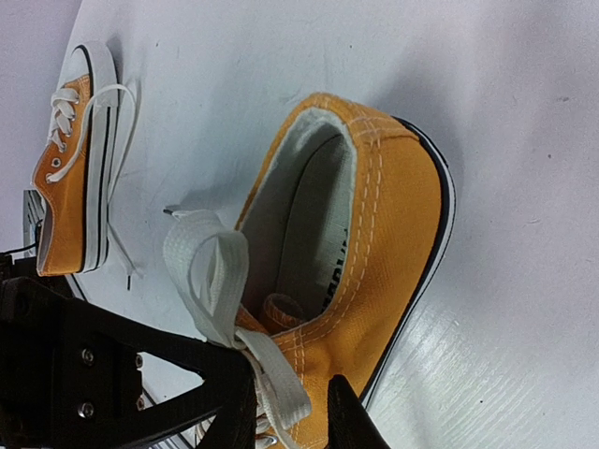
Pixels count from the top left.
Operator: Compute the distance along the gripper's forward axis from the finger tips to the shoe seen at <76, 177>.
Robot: 7.6 inches
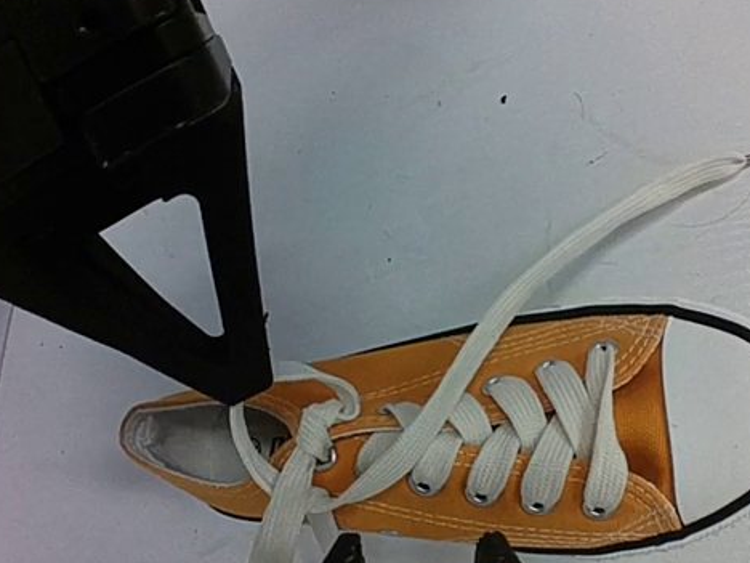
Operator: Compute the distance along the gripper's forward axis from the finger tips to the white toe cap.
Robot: 1.7 inches
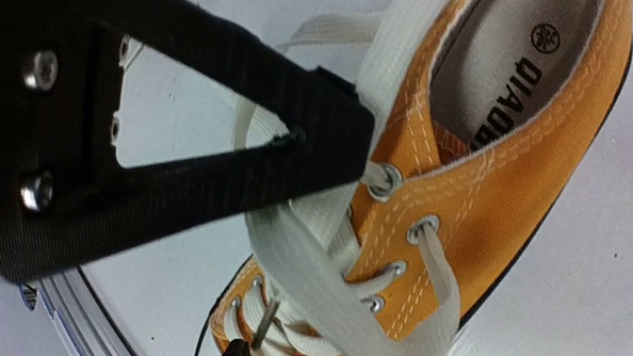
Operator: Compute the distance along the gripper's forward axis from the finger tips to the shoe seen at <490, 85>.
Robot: 2.4 inches
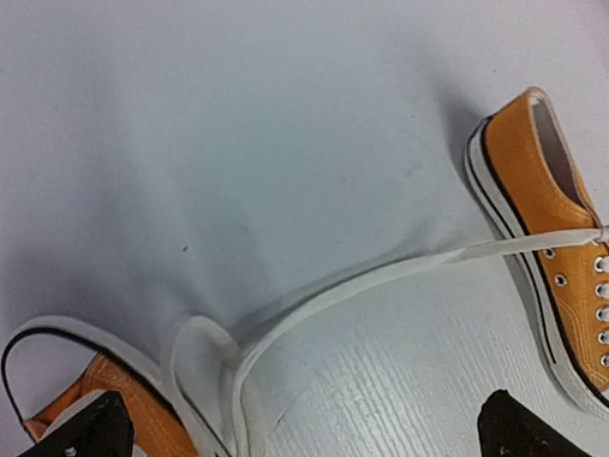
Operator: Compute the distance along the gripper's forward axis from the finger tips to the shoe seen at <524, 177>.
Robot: 6.0 inches
